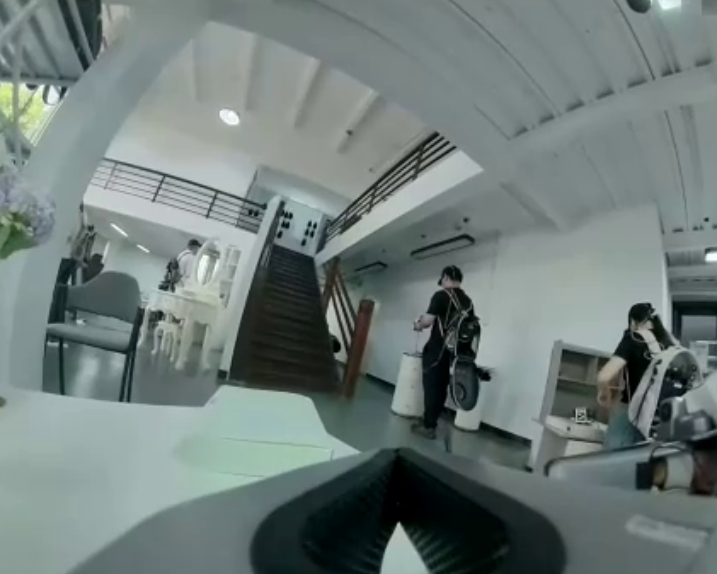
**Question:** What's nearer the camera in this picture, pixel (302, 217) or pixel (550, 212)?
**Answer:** Pixel (550, 212) sits closer.

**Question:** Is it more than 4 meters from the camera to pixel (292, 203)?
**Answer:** yes

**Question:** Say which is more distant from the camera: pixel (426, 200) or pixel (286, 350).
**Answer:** Pixel (286, 350) is further.

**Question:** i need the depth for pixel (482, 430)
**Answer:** The depth is 2.41 meters.

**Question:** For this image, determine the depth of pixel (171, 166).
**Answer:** Close to 5.89 meters.

